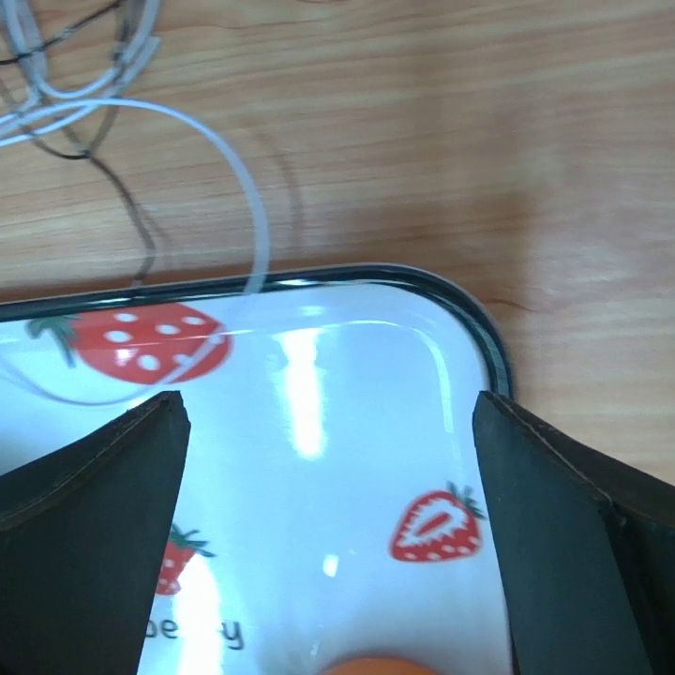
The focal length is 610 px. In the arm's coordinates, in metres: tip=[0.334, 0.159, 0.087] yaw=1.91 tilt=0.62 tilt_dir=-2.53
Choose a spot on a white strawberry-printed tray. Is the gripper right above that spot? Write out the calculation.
White strawberry-printed tray: pixel (332, 559)
Spot straight below the gripper: (366, 332)
Offset right in the picture ~ -0.014 m
Offset up in the picture ~ -0.100 m
Picture right, in the arm's axes = (cos(yaw), sin(yaw)) = (cos(1.91), sin(1.91)) = (-0.333, 0.943)
Picture up, in the arm's axes = (-sin(yaw), cos(yaw)) = (-0.943, -0.333)
Move = offset right * picture right + offset up * picture up = -0.014 * (-0.333, 0.943) + (-0.100) * (-0.943, -0.333) = (0.099, 0.020) m
Target = tip + move = (0.334, 0.159) + (0.099, 0.020) = (0.433, 0.179) m
Length of the move = sqrt(0.099**2 + 0.020**2) = 0.101 m
Lined up (within 0.02 m)? 0.101 >= 0.02, so no
